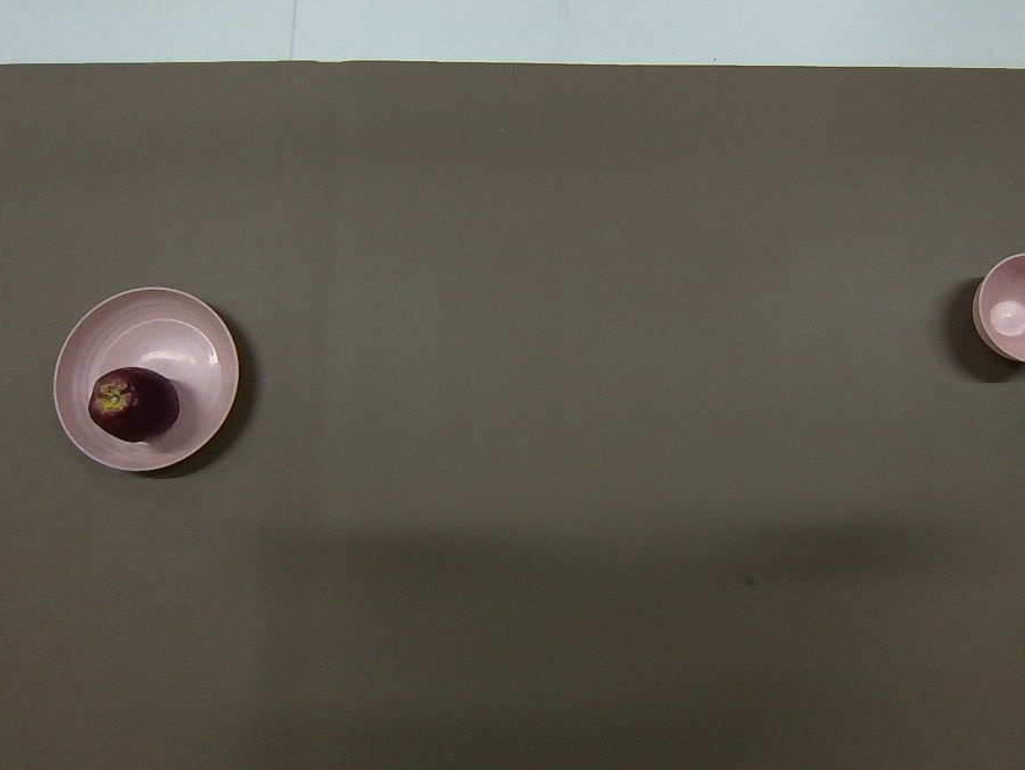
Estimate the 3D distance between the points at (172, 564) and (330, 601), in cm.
17.4
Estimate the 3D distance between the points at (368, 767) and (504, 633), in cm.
19.3
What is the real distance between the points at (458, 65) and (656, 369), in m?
0.436
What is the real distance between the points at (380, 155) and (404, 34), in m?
0.153
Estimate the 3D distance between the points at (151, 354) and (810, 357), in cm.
74.1
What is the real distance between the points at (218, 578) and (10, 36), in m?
0.705
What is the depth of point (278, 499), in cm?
85.2
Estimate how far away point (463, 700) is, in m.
0.826
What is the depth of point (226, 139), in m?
0.914
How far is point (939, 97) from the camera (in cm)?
92.8
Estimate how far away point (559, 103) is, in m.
0.928
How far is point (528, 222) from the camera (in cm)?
90.4
